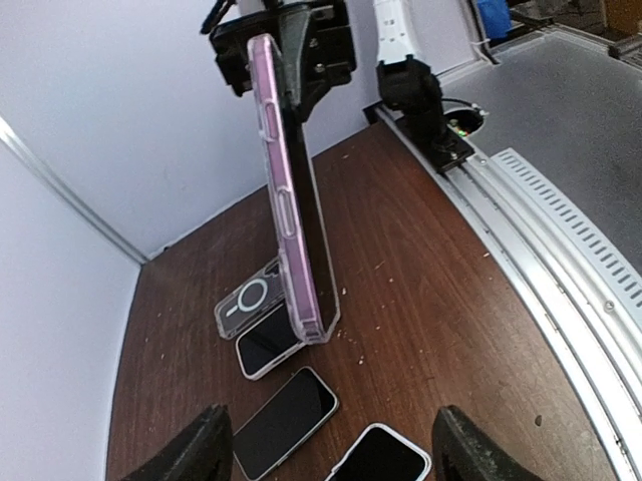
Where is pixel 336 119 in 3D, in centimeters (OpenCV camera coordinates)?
(1.4, -28.9, 70.9)

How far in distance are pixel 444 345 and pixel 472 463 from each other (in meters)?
0.280

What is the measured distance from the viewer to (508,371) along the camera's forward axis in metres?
0.277

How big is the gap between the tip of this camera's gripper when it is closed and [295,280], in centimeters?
6.3

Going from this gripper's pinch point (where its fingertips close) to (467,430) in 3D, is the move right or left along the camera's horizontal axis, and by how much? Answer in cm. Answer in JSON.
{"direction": "right", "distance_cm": 3.5}

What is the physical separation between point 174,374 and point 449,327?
43.1 cm

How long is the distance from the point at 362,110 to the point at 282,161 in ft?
2.107

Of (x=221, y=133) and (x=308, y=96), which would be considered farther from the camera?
(x=221, y=133)

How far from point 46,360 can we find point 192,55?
654 millimetres

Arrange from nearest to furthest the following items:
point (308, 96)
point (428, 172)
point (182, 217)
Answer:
point (308, 96) → point (428, 172) → point (182, 217)

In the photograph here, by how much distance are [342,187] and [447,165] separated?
187 millimetres

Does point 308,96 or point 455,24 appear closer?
point 308,96

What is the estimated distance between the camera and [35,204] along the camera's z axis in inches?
22.65

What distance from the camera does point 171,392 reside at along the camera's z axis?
47.0cm

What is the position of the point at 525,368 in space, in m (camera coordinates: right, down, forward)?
(0.184, 0.111, 0.270)

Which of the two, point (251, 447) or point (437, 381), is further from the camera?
point (251, 447)

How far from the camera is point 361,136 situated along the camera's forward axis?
2.156 ft

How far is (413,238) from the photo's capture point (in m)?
0.434

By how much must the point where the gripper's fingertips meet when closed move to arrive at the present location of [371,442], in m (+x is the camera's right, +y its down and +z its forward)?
(0.039, 0.131, 0.194)

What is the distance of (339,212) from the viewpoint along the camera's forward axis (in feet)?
1.770

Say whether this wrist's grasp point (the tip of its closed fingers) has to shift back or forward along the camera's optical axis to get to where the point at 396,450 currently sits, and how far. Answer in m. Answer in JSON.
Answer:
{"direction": "forward", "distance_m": 0.178}

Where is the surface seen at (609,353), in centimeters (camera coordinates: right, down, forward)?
(26.0, 9.5, 23.1)

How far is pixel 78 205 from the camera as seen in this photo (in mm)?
692

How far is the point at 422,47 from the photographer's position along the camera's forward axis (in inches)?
24.38

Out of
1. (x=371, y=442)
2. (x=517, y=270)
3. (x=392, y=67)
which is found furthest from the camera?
(x=392, y=67)

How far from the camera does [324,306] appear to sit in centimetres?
15.1

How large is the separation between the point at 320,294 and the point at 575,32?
0.903 metres
